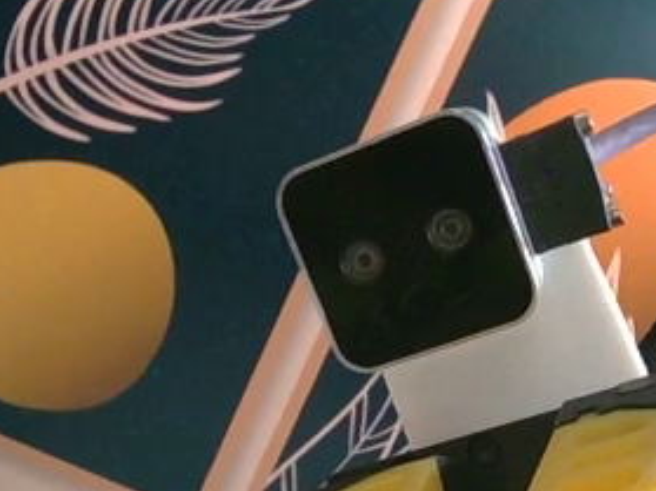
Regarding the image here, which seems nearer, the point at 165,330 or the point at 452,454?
the point at 452,454

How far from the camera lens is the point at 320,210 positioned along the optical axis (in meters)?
0.18

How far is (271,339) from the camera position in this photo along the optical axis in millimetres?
666

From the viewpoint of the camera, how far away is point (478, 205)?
0.17 meters

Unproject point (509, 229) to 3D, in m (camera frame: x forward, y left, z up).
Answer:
(0.172, -0.034, 0.003)

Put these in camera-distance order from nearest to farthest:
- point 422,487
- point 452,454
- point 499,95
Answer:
1. point 422,487
2. point 452,454
3. point 499,95

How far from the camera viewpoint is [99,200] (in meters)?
0.66

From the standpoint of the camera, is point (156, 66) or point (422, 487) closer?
point (422, 487)

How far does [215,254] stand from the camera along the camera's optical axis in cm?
66.1

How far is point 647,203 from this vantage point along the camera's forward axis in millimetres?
651

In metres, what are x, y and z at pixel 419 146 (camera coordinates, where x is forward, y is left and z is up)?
(0.175, -0.017, 0.018)

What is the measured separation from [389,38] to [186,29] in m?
0.14

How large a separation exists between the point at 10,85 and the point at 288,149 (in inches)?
7.46

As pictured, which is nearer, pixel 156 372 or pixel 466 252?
pixel 466 252

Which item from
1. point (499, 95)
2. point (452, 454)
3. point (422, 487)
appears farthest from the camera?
point (499, 95)

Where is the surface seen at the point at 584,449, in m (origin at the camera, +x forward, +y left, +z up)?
(0.130, -0.037, -0.029)

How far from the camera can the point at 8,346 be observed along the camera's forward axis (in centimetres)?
67.0

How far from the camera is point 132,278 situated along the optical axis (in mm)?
664

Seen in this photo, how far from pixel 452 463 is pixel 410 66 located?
505 millimetres

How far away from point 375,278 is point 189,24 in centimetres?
50.1

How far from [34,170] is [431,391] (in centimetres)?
52.8

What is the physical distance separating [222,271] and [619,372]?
0.50 metres

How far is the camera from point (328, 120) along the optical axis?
2.135 feet
